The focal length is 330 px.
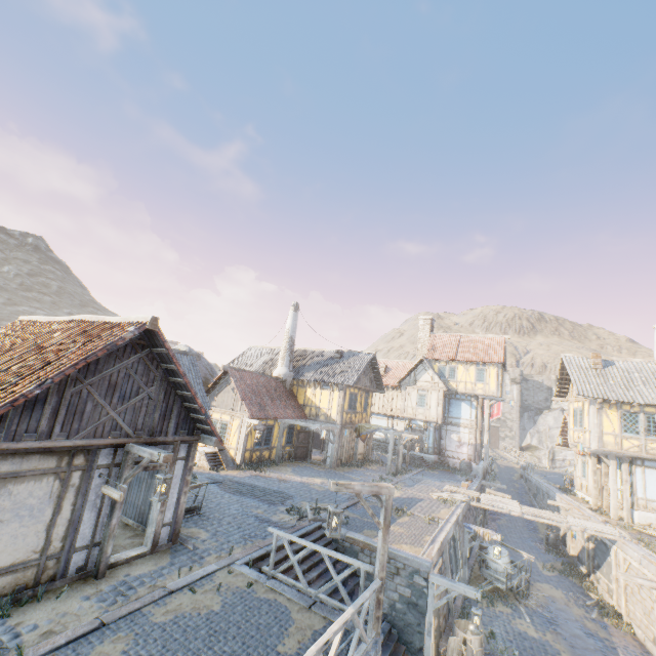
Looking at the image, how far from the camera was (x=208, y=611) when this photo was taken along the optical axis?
698 centimetres

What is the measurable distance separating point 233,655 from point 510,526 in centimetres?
2766

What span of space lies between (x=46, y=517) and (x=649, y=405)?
27.2m

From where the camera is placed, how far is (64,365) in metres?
6.54

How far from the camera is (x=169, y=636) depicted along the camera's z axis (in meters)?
6.17

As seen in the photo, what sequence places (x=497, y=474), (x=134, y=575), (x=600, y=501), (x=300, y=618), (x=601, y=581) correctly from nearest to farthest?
(x=300, y=618) → (x=134, y=575) → (x=601, y=581) → (x=600, y=501) → (x=497, y=474)

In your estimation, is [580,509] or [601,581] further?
[580,509]

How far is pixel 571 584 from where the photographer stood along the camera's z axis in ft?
58.8

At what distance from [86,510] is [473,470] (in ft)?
96.0

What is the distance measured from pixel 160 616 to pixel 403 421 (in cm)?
2963

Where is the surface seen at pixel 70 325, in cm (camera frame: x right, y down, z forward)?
(-717, -7, 912)

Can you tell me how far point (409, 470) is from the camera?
25.8 metres

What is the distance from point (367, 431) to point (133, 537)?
18125 millimetres

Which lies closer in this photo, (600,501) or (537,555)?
(537,555)

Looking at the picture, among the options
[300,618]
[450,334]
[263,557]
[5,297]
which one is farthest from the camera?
[5,297]

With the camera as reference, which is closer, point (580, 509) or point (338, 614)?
point (338, 614)

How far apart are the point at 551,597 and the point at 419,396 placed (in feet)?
56.1

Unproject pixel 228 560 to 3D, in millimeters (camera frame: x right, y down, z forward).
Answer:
(-2742, 6370, 9000)

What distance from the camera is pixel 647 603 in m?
13.7

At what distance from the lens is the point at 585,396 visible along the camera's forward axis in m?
20.0

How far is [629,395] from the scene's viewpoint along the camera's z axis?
768 inches

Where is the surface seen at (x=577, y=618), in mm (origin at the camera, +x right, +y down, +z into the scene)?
(11206, 13047, 14727)

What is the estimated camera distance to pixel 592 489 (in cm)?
2166
